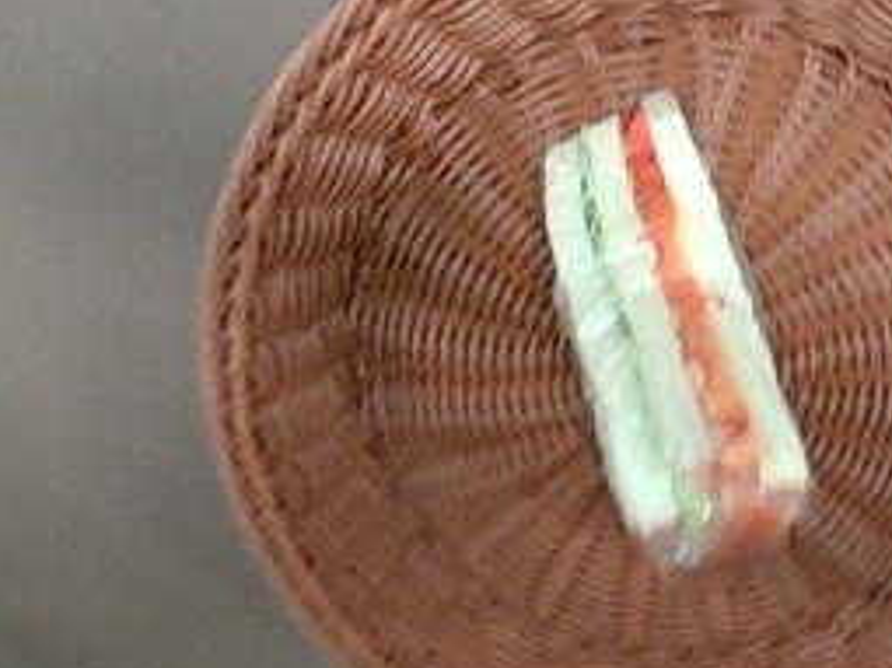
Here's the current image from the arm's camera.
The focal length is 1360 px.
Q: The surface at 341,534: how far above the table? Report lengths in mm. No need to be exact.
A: 40 mm
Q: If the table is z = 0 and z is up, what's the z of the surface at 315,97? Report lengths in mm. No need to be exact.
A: 59 mm
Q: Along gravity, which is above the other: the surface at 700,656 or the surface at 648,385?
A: The surface at 648,385
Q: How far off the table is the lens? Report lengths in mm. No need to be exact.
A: 466 mm
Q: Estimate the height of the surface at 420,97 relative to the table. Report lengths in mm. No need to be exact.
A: 23 mm
